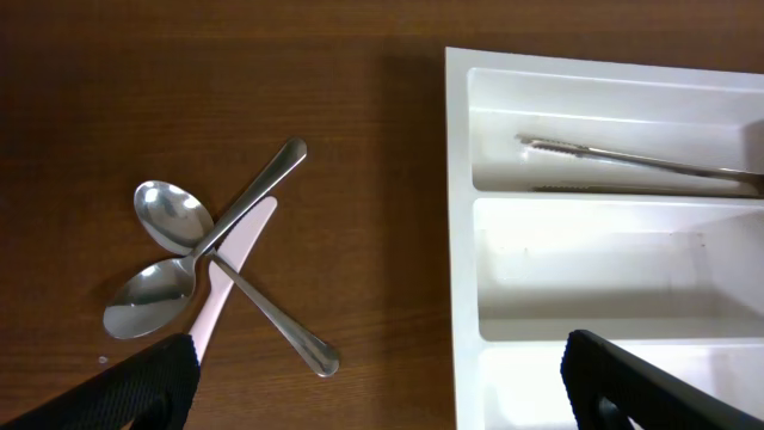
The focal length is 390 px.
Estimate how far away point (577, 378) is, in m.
0.09
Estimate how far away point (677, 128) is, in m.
0.36
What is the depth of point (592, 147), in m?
0.35
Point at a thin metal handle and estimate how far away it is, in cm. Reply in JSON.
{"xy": [316, 352], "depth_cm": 28.4}
